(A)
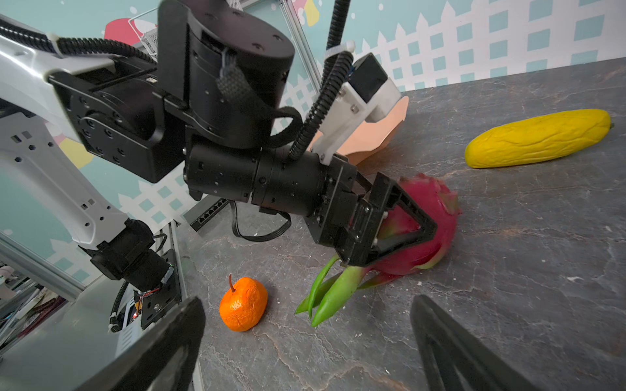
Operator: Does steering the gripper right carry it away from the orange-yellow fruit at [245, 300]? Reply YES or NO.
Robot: YES
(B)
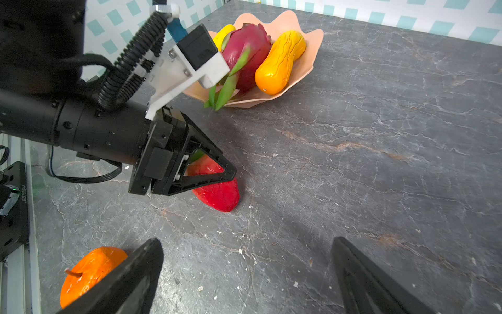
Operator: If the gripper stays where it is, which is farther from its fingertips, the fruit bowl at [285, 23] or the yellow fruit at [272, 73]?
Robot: The fruit bowl
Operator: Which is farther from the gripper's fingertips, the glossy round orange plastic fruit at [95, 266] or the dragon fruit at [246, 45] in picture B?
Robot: The dragon fruit
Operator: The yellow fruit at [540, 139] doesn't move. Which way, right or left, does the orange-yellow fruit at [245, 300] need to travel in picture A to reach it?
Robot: Right
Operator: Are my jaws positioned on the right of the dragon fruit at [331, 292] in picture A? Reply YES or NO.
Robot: NO
